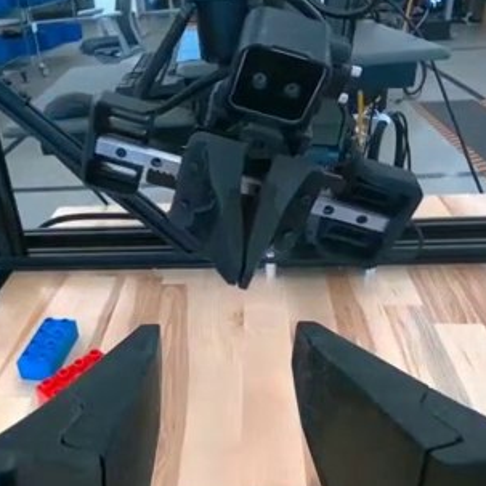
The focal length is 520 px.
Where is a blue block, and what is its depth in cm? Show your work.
Location: (40, 360)
Endpoints: (29, 379), (67, 320)
Apparent size = √((67 - 29)² + (379 - 320)²) = 70 px
Real size ≈ 6.6 cm
Depth = focal length × real size / apparent size = 520 × 6.6 / 70 = 49.0 cm
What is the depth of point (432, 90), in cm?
418.4
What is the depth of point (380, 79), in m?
0.890
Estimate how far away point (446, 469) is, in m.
0.055
